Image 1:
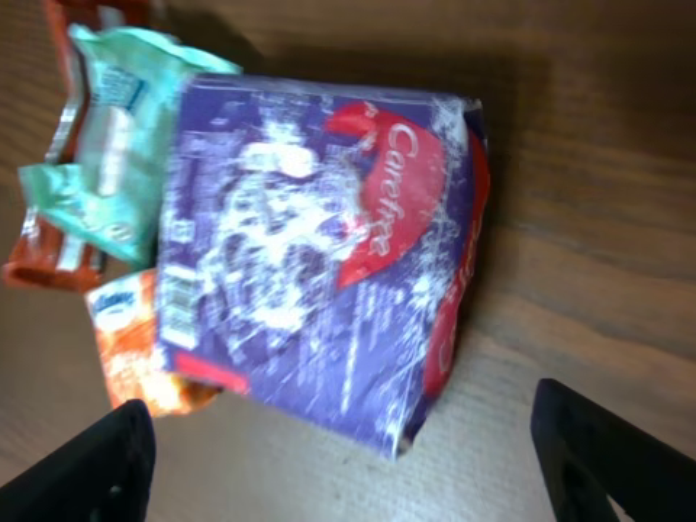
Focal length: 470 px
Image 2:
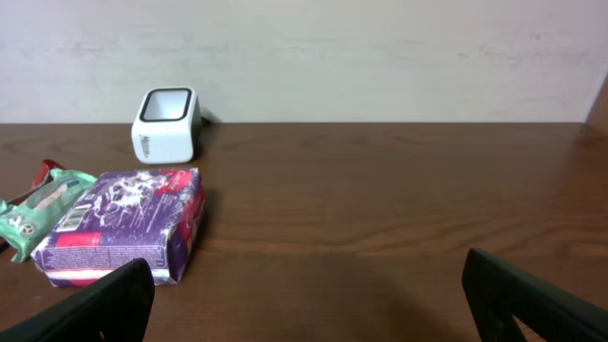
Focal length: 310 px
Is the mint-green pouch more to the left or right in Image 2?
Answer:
Left.
